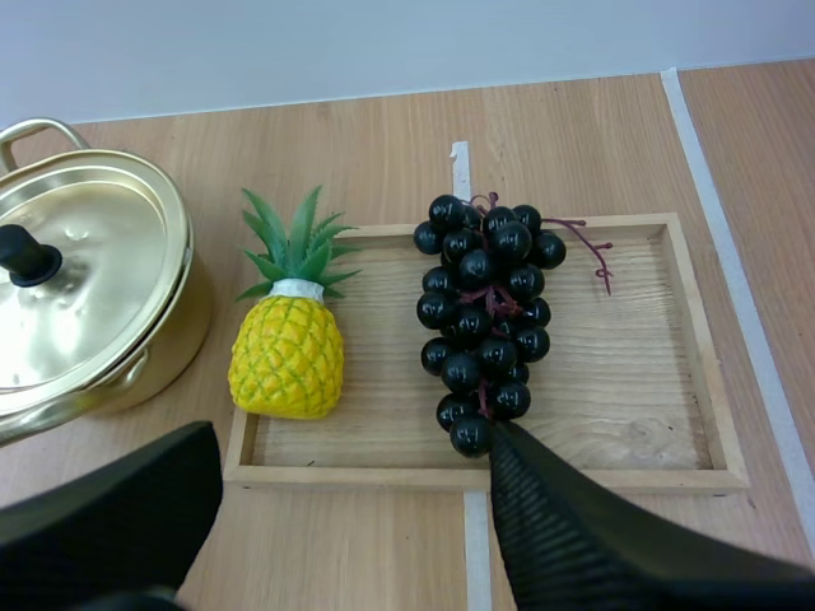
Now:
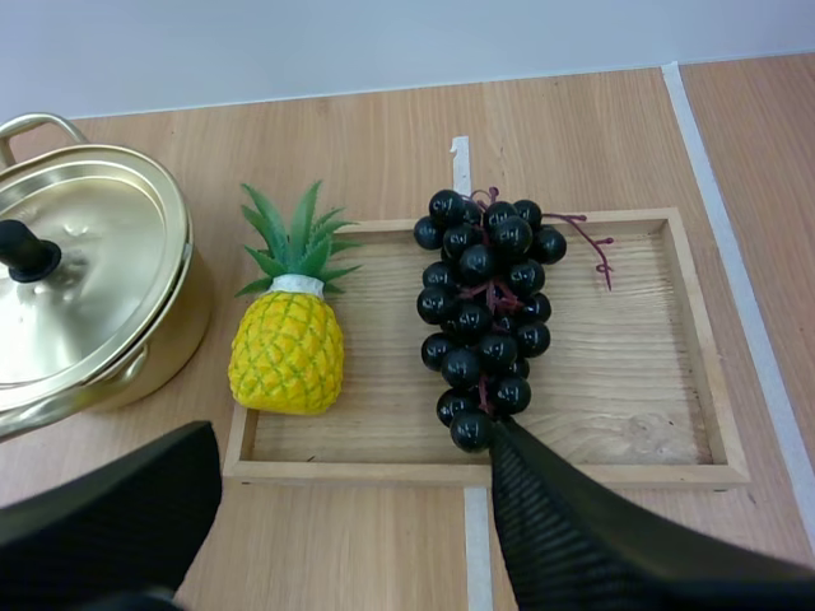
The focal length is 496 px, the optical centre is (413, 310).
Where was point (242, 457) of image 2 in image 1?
[242, 462]
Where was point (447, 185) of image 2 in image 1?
[447, 190]
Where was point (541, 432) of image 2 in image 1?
[541, 436]
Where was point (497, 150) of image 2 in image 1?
[496, 155]
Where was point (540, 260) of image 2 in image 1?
[539, 265]
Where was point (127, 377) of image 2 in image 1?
[128, 381]
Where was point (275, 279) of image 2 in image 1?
[275, 283]
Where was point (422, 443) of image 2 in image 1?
[422, 448]
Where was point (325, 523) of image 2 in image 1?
[325, 528]
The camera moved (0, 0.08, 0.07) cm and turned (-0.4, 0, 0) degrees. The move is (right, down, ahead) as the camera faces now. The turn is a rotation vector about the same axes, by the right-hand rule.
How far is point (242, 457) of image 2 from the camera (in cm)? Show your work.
In image 1: (242, 462)
Lens distortion: small
Without the rotation = (242, 462) rotated by (0.4, 0, 0) degrees = (242, 458)
Parallax in y = 458 - 457 = 1 px, too small to triangulate
Estimated depth ≈ 26.5 cm
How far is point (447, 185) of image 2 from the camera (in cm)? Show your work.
In image 1: (447, 190)
Lens distortion: small
Without the rotation = (447, 190) rotated by (0.4, 0, 0) degrees = (447, 186)
Parallax in y = 186 - 185 = 1 px, too small to triangulate
Estimated depth ≈ 35.5 cm
